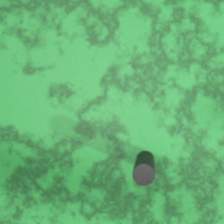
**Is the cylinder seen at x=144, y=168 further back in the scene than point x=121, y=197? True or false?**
False

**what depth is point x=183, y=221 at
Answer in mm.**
Depth: 398 millimeters.

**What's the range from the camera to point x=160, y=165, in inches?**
The camera is 15.7 inches from point x=160, y=165.

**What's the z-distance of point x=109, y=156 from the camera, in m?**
0.406 meters or so.

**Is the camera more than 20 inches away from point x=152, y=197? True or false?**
False

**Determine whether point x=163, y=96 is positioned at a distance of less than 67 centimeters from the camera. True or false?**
True

